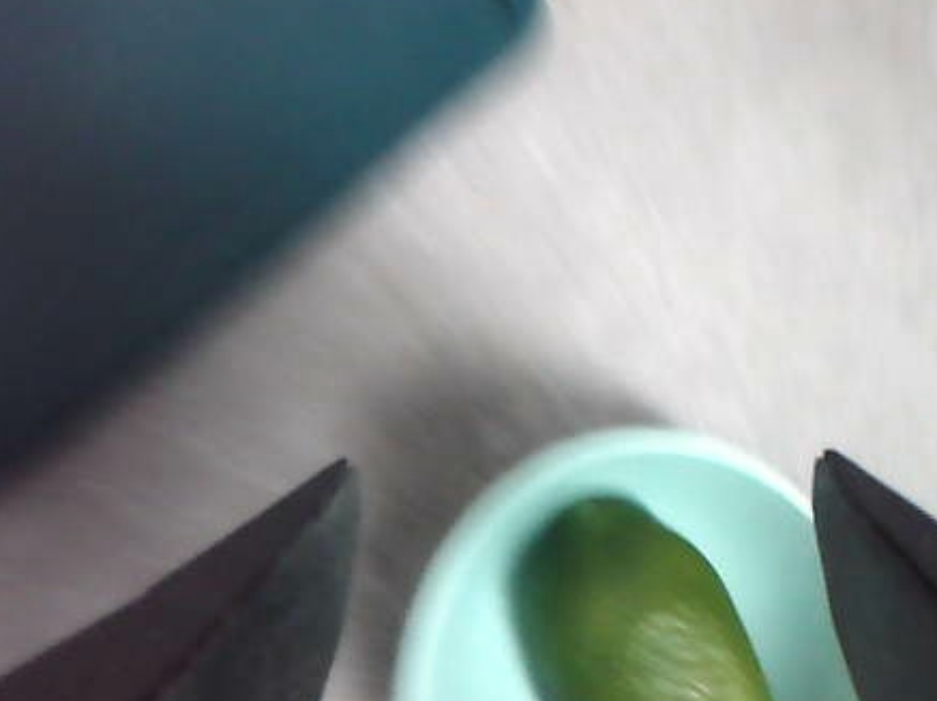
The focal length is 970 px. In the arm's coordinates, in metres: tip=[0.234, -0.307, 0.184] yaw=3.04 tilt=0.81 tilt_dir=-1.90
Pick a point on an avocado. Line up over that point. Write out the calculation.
Avocado: at (646, 646)
Where the gripper would land: (466, 594)
Gap right in the image ~ 0.039 m
Gap up in the image ~ -0.014 m
Image right, in the arm's axes = (cos(yaw), sin(yaw)) = (cos(3.04), sin(3.04)) = (-0.995, 0.101)
Image up, in the arm's axes = (-sin(yaw), cos(yaw)) = (-0.101, -0.995)
Move = gap right * image right + gap up * image up = 0.039 * (-0.995, 0.101) + (-0.014) * (-0.101, -0.995) = (-0.037, 0.018) m
Goal = tip + move = (0.234, -0.307) + (-0.037, 0.018) = (0.197, -0.289) m
Length of the move = sqrt((-0.037)**2 + 0.018**2) = 0.041 m
Lined up before moving (within 0.02 m)? 0.041 >= 0.02, so no
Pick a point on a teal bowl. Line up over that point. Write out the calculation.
Teal bowl: at (451, 637)
Where the gripper would land: (466, 594)
Gap right in the image ~ -0.003 m
Gap up in the image ~ -0.010 m
Image right, in the arm's axes = (cos(yaw), sin(yaw)) = (cos(3.04), sin(3.04)) = (-0.995, 0.101)
Image up, in the arm's axes = (-sin(yaw), cos(yaw)) = (-0.101, -0.995)
Move = gap right * image right + gap up * image up = -0.003 * (-0.995, 0.101) + (-0.010) * (-0.101, -0.995) = (0.004, 0.010) m
Goal = tip + move = (0.234, -0.307) + (0.004, 0.010) = (0.238, -0.297) m
Length of the move = sqrt(0.004**2 + 0.010**2) = 0.011 m
Lined up before moving (within 0.02 m)? 0.011 < 0.02, so yes
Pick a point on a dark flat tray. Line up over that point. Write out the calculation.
Dark flat tray: at (125, 99)
Where the gripper would land: (466, 594)
Gap right in the image ~ -0.105 m
Gap up in the image ~ 0.135 m
Image right, in the arm's axes = (cos(yaw), sin(yaw)) = (cos(3.04), sin(3.04)) = (-0.995, 0.101)
Image up, in the arm's axes = (-sin(yaw), cos(yaw)) = (-0.101, -0.995)
Move = gap right * image right + gap up * image up = -0.105 * (-0.995, 0.101) + 0.135 * (-0.101, -0.995) = (0.091, -0.145) m
Goal = tip + move = (0.234, -0.307) + (0.091, -0.145) = (0.325, -0.452) m
Length of the move = sqrt(0.091**2 + (-0.145)**2) = 0.171 m
Lined up before moving (within 0.02 m)? 0.171 >= 0.02, so no
